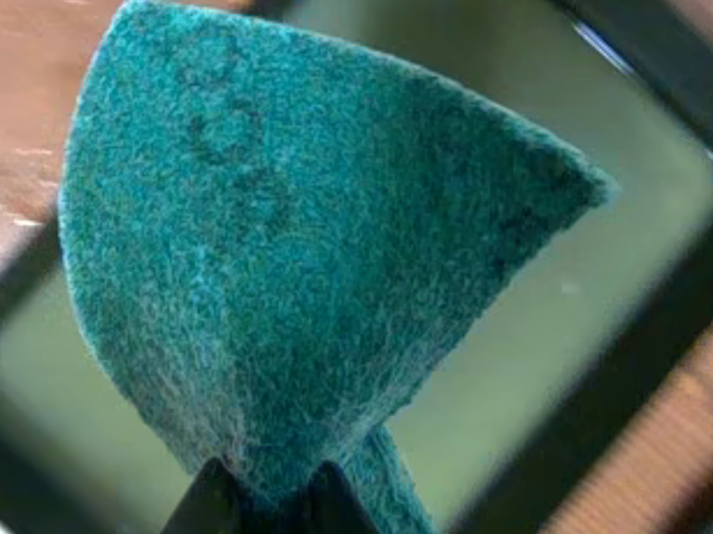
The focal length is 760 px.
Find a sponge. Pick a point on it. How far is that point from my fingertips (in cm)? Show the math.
Where the fingertips would meet: pixel (262, 500), depth ≈ 9.5 cm
Sponge: pixel (314, 200), depth ≈ 8.7 cm
Forward = object depth − fingertip depth = 8.7 − 9.5 = -0.8 cm
Right of the fingertips ≈ 0.6 cm
Down from the fingertips ≈ -3.7 cm
Distance = √(forward² + right² + down²) = √((-0.8)² + 0.6² + (-3.7)²) = 3.8 cm
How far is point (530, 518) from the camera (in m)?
0.254
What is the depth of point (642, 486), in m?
0.287
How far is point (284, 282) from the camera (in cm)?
8.6
